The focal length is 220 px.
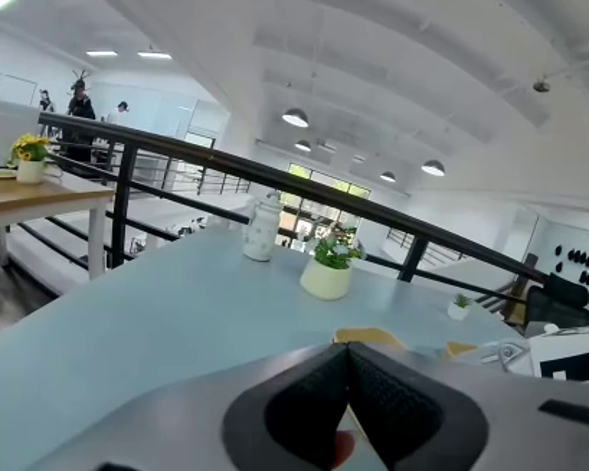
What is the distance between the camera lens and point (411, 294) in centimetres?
68.5

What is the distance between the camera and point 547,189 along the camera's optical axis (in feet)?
7.297

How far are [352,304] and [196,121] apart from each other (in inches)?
238.16

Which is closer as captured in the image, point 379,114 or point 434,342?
point 434,342

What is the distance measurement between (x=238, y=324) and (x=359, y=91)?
208.45 inches

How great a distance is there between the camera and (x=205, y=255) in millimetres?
559

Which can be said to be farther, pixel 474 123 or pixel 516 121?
pixel 474 123

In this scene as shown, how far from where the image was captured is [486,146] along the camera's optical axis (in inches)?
145.46

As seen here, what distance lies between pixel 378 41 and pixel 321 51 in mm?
1173

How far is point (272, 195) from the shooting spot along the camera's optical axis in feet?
1.978

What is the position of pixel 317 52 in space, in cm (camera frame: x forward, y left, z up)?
(355.4, -27.6, 360.9)

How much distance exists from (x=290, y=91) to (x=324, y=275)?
19.338 ft

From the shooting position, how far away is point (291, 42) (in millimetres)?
3464

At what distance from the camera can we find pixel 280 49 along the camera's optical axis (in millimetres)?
3728

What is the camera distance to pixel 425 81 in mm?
3074

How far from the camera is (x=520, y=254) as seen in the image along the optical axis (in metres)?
3.336

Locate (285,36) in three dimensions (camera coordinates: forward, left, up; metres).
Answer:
(3.353, 0.364, 3.762)

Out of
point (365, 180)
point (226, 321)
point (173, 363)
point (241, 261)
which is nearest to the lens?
point (173, 363)

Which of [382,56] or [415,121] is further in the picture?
[415,121]

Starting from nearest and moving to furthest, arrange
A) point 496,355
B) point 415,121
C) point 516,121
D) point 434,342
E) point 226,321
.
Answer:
point 496,355 → point 226,321 → point 434,342 → point 516,121 → point 415,121

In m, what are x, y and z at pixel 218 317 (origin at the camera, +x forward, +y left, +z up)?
(0.350, 0.128, -0.133)

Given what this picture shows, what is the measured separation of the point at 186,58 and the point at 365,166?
5.281 m

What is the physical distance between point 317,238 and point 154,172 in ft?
13.665
